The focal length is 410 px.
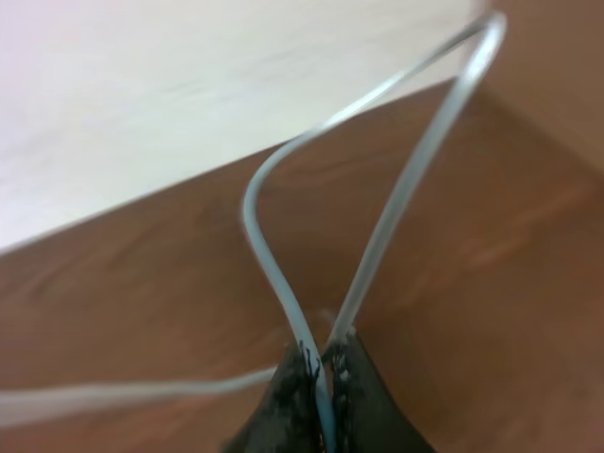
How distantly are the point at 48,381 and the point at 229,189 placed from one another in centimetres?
33.0

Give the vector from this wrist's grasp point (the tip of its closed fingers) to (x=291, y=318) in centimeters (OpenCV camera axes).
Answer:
(-1.6, 7.3, 38.1)

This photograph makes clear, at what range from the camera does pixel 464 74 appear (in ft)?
2.362

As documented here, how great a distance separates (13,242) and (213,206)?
0.290 m

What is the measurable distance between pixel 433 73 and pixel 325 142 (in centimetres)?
23.0

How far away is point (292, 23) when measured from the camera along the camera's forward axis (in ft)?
1.713

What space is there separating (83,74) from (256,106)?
8.64 inches

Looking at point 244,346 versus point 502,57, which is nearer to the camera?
point 244,346

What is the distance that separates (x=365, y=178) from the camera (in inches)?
24.06

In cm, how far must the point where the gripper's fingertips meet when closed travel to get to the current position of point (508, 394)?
40.6

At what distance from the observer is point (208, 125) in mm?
593

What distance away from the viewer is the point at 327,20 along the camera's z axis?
0.535m

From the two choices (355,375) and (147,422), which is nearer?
(355,375)

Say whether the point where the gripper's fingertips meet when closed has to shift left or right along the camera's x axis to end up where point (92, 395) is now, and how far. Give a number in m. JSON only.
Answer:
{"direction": "left", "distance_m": 0.233}

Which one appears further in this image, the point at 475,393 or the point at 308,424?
the point at 475,393

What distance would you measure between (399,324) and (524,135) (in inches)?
15.41

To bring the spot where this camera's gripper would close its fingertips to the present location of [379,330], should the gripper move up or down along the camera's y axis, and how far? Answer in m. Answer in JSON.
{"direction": "down", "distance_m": 0.085}

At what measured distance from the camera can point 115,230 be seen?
59.5 centimetres

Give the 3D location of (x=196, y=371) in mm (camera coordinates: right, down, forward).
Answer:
(-116, 162, 460)

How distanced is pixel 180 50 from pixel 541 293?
526 mm

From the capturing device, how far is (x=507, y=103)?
68.7 centimetres

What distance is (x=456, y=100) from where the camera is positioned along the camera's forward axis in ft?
2.248

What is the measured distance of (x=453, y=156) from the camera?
621mm

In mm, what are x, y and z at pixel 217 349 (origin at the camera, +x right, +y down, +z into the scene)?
(-97, 141, 474)

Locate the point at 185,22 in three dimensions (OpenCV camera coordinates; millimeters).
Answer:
(-135, -239, 479)

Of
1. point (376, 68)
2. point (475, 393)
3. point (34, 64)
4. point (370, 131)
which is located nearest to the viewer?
point (475, 393)

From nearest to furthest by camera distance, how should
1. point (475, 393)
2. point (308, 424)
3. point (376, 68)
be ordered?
point (308, 424) → point (475, 393) → point (376, 68)
